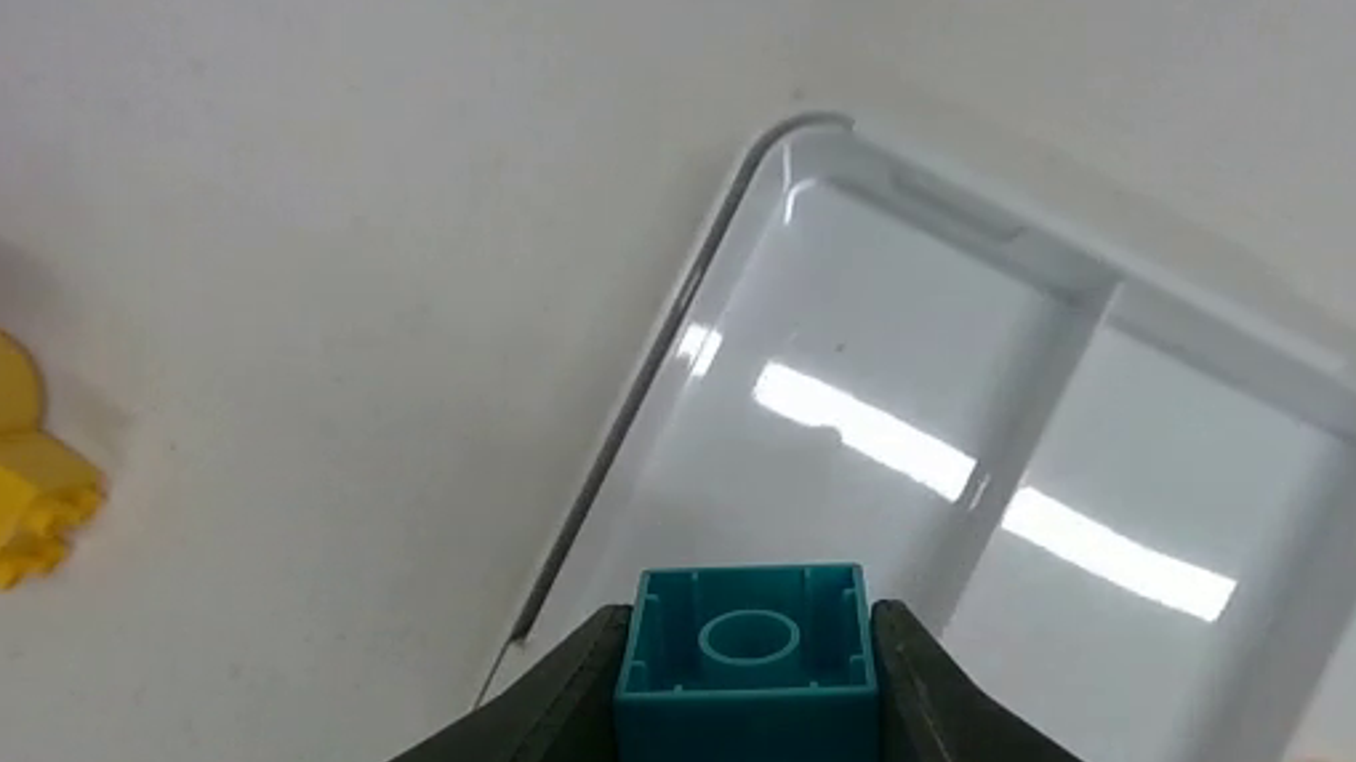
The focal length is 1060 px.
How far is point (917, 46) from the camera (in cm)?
26.0
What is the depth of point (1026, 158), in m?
0.26
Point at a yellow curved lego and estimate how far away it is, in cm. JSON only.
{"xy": [17, 488], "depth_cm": 23.6}
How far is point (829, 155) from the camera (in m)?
0.24
